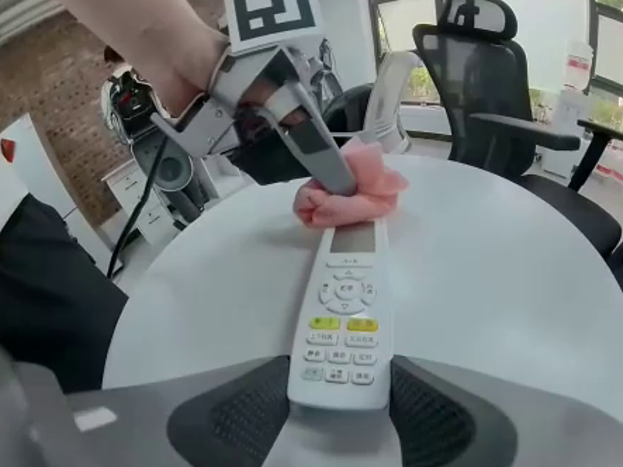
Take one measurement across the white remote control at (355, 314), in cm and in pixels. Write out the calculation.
Physical size ≈ 5.3 cm
Edges: (301, 310), (393, 317)
Size in pixels = sqrt((393 - 301)^2 + (317 - 310)^2) = 92 px
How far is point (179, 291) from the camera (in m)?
0.181
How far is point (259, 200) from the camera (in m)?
0.283
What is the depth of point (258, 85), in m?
0.119
